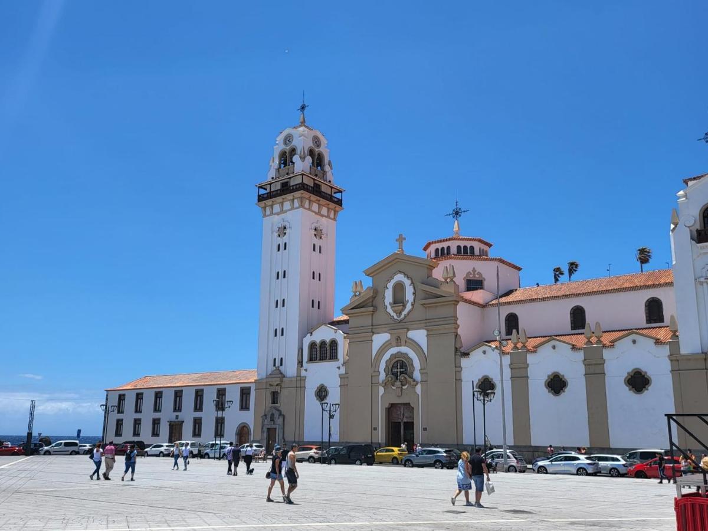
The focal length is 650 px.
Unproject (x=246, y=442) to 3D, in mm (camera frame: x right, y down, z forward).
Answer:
(-10049, 16496, 60843)

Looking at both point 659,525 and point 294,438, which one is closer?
point 659,525

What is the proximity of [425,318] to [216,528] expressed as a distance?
39.1m

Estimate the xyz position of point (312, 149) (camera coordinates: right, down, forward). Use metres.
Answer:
(-4.04, -11.44, 64.31)

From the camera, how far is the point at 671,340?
40125 mm

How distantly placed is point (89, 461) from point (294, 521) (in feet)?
127

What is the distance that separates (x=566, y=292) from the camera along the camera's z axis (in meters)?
49.5

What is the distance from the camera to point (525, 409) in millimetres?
45031

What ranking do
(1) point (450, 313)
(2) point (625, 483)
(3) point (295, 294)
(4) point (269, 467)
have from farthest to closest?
(3) point (295, 294) → (1) point (450, 313) → (4) point (269, 467) → (2) point (625, 483)

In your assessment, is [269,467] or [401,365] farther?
[401,365]

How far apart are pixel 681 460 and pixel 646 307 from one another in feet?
60.2

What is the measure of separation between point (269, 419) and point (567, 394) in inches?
1055

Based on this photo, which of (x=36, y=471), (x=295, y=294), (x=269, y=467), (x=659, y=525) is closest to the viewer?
(x=659, y=525)

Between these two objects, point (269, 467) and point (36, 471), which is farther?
point (269, 467)

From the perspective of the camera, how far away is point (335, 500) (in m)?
19.8

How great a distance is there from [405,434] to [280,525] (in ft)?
126

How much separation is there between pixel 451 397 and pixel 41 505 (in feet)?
114

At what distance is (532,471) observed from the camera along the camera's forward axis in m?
39.1

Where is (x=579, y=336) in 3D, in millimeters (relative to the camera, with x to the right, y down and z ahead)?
(16013, 5046, 46250)

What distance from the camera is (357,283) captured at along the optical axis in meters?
57.2

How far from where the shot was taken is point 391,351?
5278cm

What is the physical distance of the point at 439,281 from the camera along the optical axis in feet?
170

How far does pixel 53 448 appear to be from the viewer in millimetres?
59625
